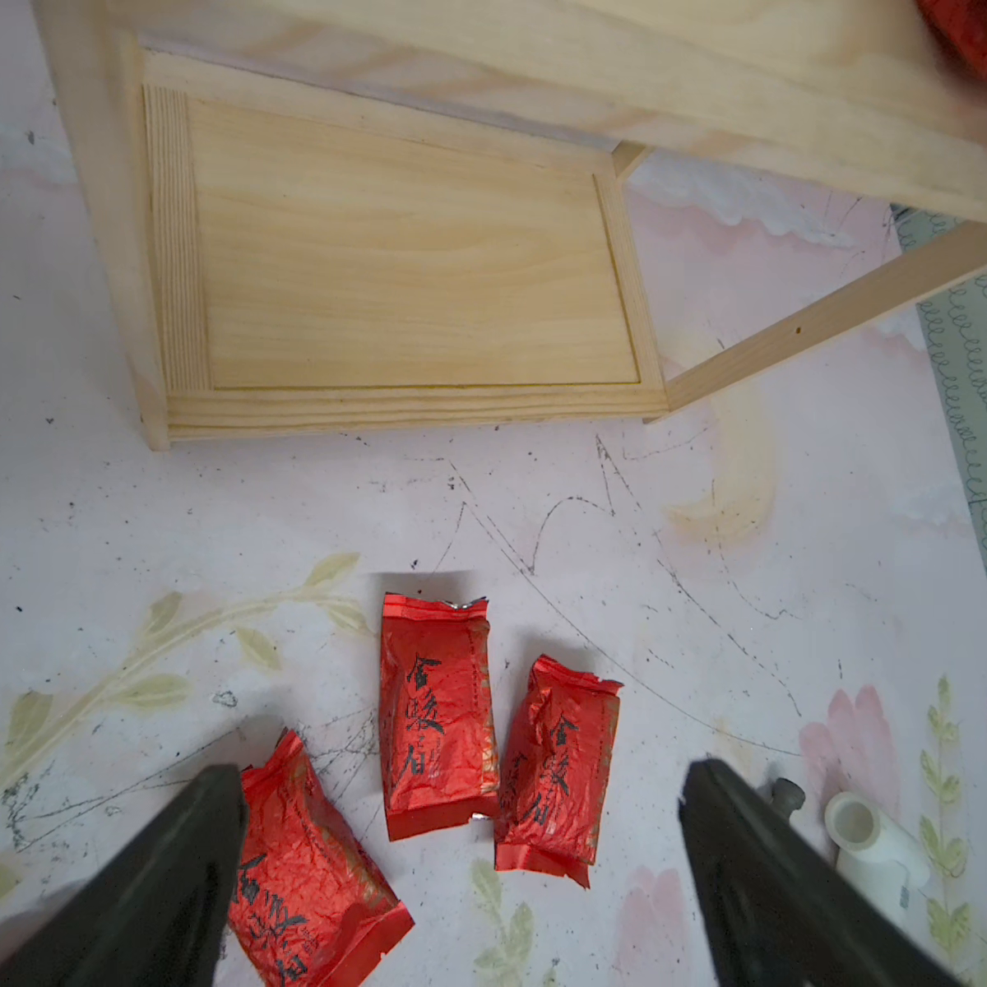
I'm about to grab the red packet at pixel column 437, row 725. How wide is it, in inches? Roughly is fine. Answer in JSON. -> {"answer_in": 2}
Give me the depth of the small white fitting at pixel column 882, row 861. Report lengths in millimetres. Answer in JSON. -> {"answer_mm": 345}
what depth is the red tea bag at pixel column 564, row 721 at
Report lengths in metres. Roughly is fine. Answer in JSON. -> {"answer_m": 0.28}
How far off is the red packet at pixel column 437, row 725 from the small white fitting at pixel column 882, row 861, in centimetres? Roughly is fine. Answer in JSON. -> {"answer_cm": 31}
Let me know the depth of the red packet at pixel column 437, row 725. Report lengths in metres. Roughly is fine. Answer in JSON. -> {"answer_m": 0.25}
